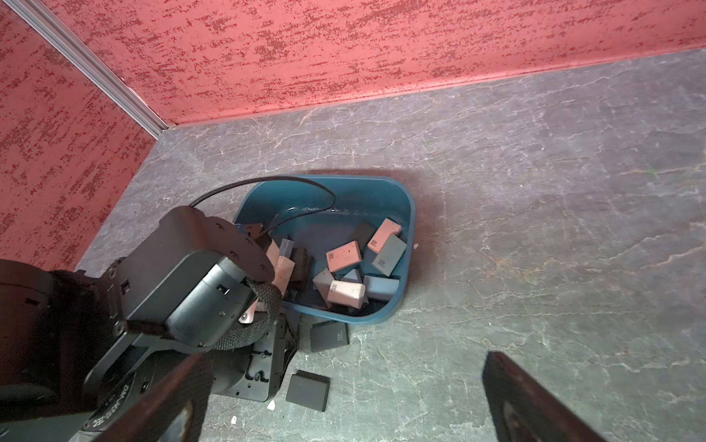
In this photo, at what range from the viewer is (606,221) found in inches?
12.17

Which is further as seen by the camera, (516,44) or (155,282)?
(516,44)

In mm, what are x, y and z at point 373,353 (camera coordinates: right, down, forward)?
(22, 137, 314)

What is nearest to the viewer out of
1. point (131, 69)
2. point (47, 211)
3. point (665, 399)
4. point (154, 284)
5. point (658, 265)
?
point (154, 284)

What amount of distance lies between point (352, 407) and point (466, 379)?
0.118 meters

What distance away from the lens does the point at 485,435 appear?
0.256 metres

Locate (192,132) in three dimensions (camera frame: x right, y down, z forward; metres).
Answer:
(-0.391, -0.201, 0.658)

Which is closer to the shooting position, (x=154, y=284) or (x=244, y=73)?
(x=154, y=284)

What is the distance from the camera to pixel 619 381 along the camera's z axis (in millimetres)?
248

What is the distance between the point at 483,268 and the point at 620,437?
0.158 m

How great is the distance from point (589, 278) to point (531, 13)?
342 millimetres

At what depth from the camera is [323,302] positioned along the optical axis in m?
0.352

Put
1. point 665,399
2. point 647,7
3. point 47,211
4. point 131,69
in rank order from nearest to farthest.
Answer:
point 665,399
point 647,7
point 47,211
point 131,69

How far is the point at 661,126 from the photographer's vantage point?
0.339m

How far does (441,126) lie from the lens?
1.446 feet

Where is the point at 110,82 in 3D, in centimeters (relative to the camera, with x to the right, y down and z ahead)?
(-56.1, -29.9, 61.7)

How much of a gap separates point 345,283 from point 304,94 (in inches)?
16.18

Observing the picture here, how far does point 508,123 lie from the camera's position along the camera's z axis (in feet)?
1.329

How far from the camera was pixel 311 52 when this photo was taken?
49.5cm

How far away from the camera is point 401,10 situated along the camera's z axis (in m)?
0.414

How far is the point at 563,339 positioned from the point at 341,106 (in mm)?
466

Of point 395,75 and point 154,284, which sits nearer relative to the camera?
point 154,284

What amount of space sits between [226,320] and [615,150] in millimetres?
452
